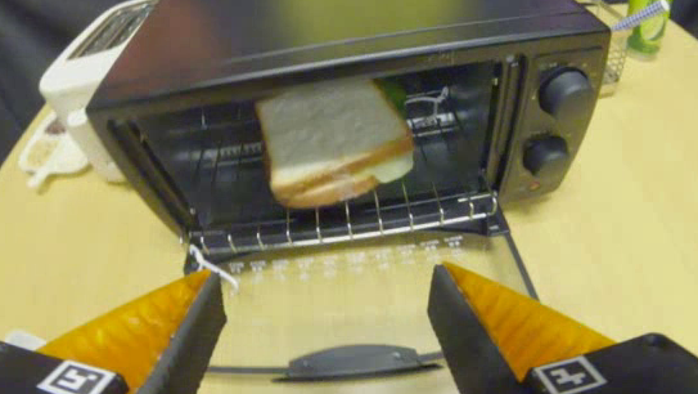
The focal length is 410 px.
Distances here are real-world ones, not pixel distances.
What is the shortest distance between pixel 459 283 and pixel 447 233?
20.4 centimetres

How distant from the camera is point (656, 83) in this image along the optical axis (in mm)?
422

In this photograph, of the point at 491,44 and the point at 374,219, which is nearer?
the point at 491,44

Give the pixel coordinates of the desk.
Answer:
(687,225)

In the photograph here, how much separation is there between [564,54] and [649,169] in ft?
0.808

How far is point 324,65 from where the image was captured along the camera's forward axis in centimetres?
19.5

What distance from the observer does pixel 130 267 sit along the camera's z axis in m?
0.347

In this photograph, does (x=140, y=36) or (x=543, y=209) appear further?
(x=543, y=209)

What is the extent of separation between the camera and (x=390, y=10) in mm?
224

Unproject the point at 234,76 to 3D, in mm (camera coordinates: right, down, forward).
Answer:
(-58, -69, 197)

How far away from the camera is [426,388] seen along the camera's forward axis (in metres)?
0.248

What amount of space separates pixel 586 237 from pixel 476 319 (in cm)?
26.3

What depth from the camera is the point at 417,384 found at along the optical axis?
0.824ft

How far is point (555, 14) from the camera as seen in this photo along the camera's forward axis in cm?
20.4

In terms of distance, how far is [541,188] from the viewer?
0.320 meters

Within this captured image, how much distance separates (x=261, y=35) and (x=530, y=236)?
0.276m

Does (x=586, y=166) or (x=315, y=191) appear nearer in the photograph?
(x=315, y=191)

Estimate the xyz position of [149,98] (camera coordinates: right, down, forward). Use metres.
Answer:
(-0.107, -0.057, 0.198)

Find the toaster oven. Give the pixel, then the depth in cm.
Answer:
(347,77), 20.0 cm
